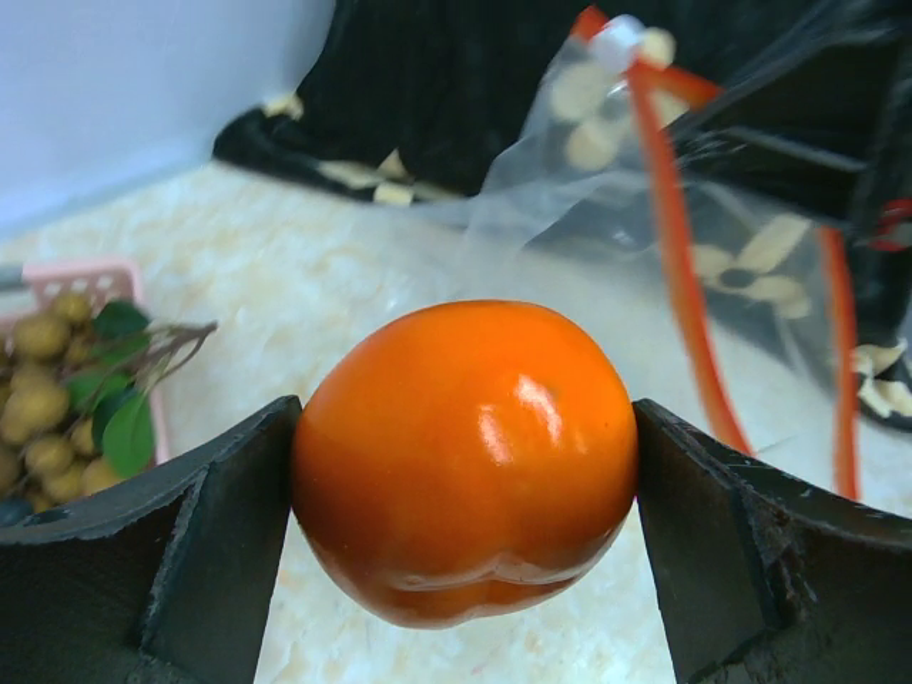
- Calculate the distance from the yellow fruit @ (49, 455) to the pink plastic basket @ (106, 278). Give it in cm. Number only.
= 12.1
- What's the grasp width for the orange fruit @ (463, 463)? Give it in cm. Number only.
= 7.4
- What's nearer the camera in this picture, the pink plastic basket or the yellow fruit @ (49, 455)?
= yellow fruit
